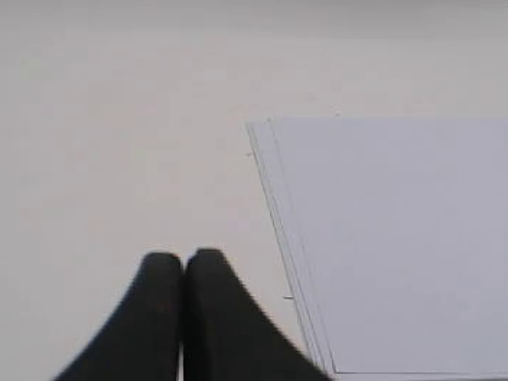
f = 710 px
The paper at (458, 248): still ahead of the fingertips after they advance 10 cm in the direction they face? True or false?
true

Does the paper lie left or right of the jaws? Answer in a sentence.
With the gripper as reference, the paper sits to the right.

